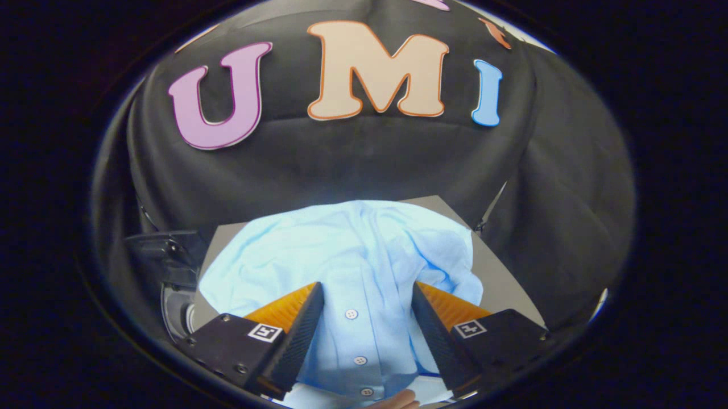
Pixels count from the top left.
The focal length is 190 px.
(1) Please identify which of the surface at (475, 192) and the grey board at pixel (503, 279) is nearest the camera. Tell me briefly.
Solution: Looks like the grey board at pixel (503, 279).
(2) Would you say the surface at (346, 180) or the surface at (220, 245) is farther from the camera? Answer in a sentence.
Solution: That would be the surface at (346, 180).
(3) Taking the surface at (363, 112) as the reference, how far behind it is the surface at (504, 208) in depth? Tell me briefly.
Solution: Roughly 42.7 centimeters.
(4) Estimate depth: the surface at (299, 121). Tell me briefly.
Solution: Roughly 33.6 centimeters.
